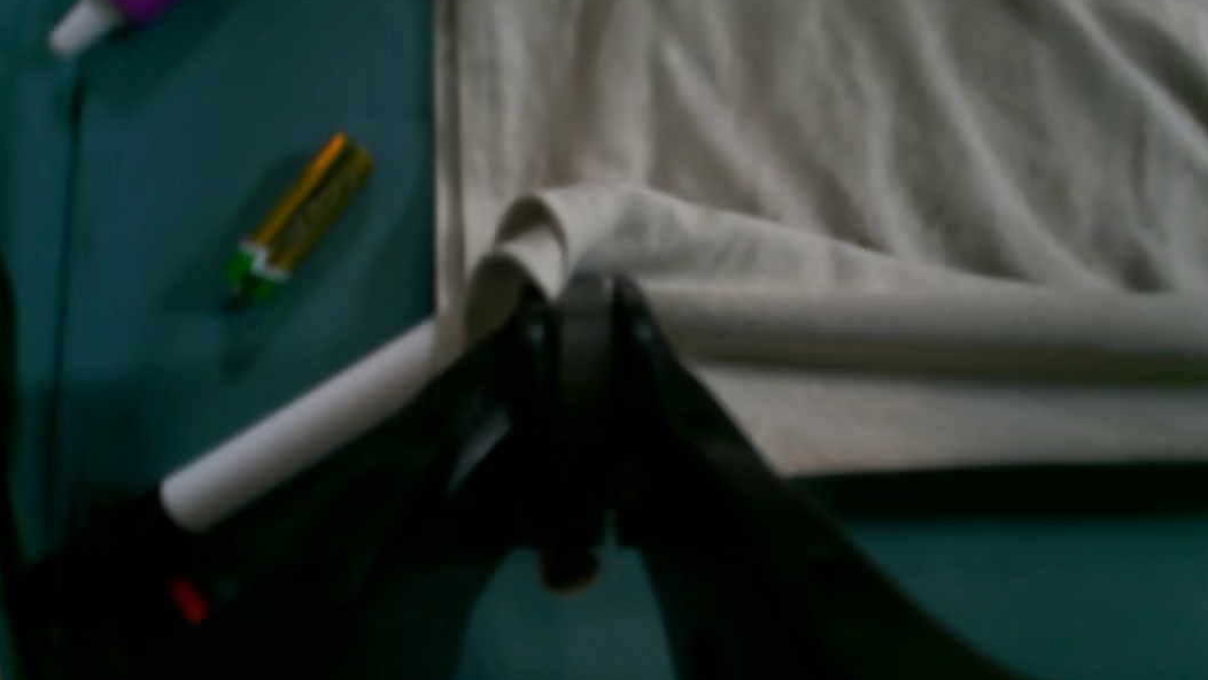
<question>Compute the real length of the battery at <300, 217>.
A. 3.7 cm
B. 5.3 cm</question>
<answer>B.</answer>
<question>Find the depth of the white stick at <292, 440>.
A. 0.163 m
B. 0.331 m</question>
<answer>A.</answer>
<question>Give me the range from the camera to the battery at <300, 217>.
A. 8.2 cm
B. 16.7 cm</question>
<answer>B.</answer>
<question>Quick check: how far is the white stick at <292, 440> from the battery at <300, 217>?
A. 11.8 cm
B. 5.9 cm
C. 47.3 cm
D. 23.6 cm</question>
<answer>B.</answer>
